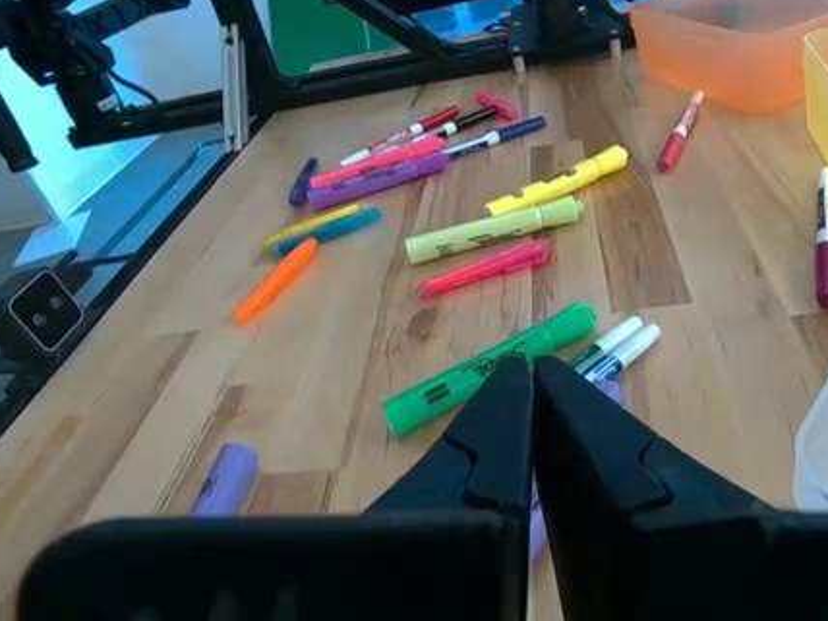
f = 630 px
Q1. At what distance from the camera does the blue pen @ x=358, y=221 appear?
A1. Looks like 47.7 centimeters.

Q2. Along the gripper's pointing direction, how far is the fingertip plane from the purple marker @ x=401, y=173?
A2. Roughly 42.4 centimeters.

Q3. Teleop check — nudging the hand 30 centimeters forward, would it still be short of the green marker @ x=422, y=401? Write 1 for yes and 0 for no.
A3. 0

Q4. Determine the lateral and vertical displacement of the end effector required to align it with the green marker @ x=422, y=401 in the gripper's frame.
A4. Move 3.7 centimeters left and 10.6 centimeters down.

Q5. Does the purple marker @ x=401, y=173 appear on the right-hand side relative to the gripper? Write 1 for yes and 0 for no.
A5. 0

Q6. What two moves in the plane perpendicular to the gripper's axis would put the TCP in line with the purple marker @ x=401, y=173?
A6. Go 7.4 centimeters left and 5.0 centimeters down.

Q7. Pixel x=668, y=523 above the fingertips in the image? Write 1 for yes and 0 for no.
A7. 0.

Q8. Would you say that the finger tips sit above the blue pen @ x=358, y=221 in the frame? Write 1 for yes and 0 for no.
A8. 0.

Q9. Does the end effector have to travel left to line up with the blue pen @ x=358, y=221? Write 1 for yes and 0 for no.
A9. 1

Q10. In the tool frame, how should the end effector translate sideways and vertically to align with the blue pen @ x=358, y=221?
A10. Go 10.1 centimeters left and 7.5 centimeters down.

